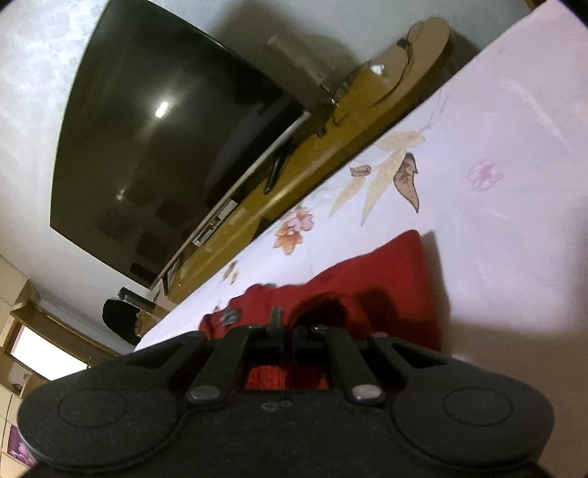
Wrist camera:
**Is the surface at (147,357) more than 200 millimetres from where the picture was taken?
[1] No
[2] Yes**
1

**Is the large dark television at (158,140) more than 370 millimetres from where the picture was taken?
[1] No
[2] Yes**
2

**Is the surface at (364,216) more than 100 millimetres from where the picture was taken?
[1] Yes
[2] No**
1

**Is the surface at (303,21) more than 1200 millimetres from where the picture was taken?
[1] No
[2] Yes**
1

**Is the surface at (214,127) more than 490 millimetres from where the picture was taken?
[1] No
[2] Yes**
2

**Is the surface at (318,39) more than 300 millimetres from where the picture was taken?
[1] No
[2] Yes**
2

**I'd like to know which is nearer the camera: the surface at (101,346) or the surface at (500,121).
[1] the surface at (500,121)
[2] the surface at (101,346)**
1

**How far is the large dark television at (158,140) to the surface at (318,39)?
[1] 138 millimetres
[2] 291 millimetres
[3] 617 millimetres**
3

